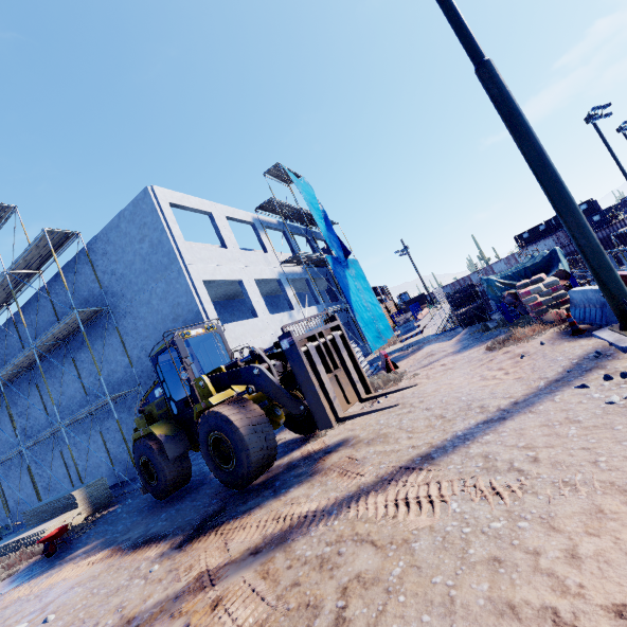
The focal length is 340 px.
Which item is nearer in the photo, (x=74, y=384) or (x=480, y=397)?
(x=480, y=397)

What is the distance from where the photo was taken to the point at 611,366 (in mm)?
5369

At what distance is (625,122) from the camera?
4254 cm

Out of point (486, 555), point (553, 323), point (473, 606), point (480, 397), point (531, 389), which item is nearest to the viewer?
point (473, 606)

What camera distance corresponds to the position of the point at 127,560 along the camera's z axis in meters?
6.74

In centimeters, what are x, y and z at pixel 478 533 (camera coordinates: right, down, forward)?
(155, 208, 326)

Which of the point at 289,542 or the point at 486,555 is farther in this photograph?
the point at 289,542

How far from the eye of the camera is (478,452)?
15.4 ft

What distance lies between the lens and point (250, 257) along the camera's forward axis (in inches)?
759

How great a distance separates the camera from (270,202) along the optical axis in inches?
872

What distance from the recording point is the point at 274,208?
76.1ft

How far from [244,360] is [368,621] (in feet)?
20.5

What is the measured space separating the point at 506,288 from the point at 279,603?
11.5 metres

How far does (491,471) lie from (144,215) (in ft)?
52.3

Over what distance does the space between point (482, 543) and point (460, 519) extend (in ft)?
1.47

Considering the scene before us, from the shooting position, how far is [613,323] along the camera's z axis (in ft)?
23.1

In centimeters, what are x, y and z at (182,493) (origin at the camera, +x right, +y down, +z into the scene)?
(-389, 533, 1013)

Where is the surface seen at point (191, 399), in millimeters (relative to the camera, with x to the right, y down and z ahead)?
(-3529, 2482, 9772)

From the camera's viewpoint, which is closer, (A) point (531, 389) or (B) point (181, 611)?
(B) point (181, 611)

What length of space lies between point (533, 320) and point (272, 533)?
9391mm

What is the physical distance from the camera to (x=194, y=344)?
11.8 m

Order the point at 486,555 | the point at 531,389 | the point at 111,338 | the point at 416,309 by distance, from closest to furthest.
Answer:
the point at 486,555, the point at 531,389, the point at 111,338, the point at 416,309

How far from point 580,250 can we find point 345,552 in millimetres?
6327
